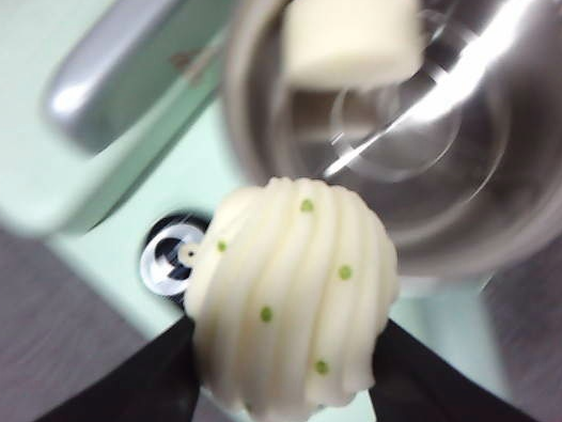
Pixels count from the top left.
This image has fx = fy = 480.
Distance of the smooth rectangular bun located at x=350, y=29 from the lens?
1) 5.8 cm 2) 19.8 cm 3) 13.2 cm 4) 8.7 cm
2
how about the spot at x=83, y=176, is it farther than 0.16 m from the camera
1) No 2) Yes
2
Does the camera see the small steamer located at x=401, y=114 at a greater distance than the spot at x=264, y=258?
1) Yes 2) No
1
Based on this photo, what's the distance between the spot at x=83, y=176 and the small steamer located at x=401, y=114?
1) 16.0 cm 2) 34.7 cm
1
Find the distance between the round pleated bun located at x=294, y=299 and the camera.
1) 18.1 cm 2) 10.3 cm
2
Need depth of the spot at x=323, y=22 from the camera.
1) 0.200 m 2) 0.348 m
1
